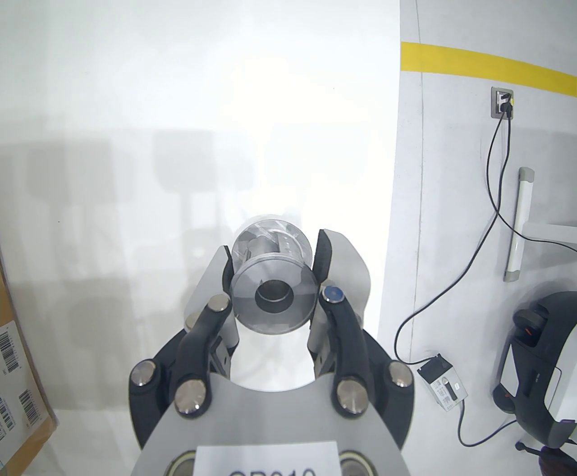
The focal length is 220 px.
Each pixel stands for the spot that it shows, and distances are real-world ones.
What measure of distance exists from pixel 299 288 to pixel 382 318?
89.0cm

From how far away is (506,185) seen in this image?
0.799 metres

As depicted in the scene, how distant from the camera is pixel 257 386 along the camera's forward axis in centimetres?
19.8

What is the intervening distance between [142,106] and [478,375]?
1492mm

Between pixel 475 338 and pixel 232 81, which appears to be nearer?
pixel 232 81

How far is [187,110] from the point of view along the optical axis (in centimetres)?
14.5

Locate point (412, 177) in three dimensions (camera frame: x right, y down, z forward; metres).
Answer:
(0.464, -0.216, 0.756)

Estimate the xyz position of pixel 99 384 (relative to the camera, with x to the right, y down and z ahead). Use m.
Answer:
(-0.159, 0.127, 0.182)

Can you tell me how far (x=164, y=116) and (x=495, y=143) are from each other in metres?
1.128

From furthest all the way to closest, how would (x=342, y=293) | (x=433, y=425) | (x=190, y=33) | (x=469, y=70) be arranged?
(x=433, y=425), (x=469, y=70), (x=190, y=33), (x=342, y=293)

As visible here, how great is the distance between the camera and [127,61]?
0.443ft

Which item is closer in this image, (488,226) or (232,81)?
(232,81)

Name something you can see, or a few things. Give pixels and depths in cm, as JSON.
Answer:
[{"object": "grey metal spool", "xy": [273, 293], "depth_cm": 10.1}]

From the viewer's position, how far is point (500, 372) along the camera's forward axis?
962mm

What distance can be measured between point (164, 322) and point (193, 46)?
0.668ft

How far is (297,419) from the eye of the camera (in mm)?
55

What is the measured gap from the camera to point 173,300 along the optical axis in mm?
172

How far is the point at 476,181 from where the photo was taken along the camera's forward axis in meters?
0.783
